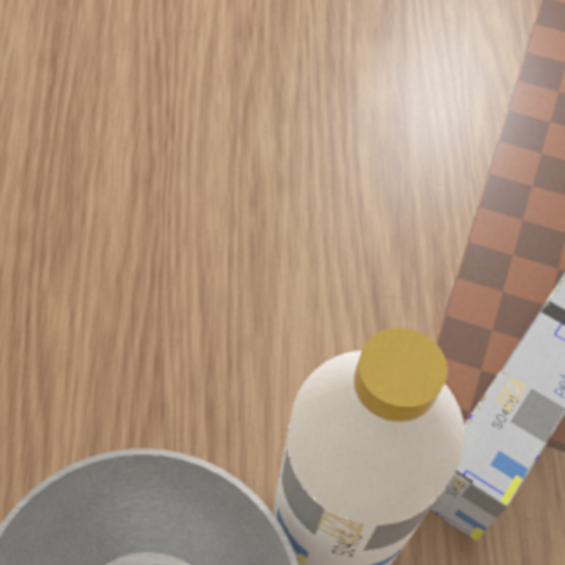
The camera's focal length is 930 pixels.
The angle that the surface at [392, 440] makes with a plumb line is 31°.
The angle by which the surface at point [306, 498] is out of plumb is 0°.
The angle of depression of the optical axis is 58°.
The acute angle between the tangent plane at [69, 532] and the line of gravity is 35°.
